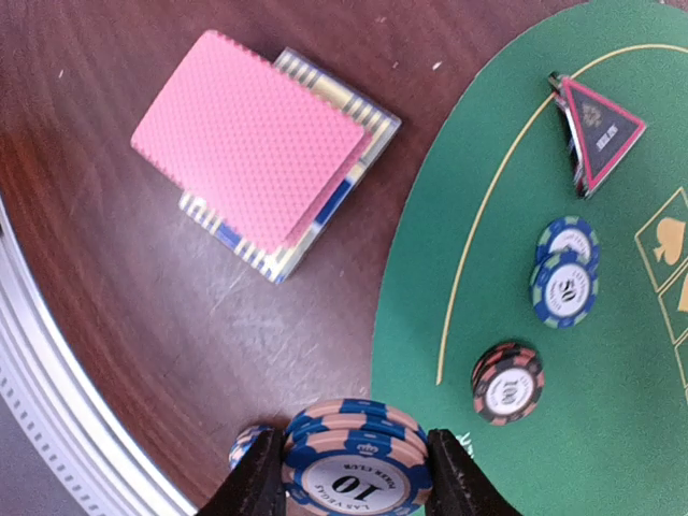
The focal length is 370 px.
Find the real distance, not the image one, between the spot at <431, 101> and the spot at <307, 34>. 74 mm.
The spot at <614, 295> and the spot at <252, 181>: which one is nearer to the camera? The spot at <252, 181>.
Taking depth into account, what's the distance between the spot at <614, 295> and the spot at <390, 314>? 132 mm.
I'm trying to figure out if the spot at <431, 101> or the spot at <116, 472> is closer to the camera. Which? The spot at <431, 101>.
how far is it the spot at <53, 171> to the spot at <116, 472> 222 mm.
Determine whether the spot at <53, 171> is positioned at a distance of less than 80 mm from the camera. No.
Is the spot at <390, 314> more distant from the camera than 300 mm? No.
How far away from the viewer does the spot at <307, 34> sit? 168 mm.
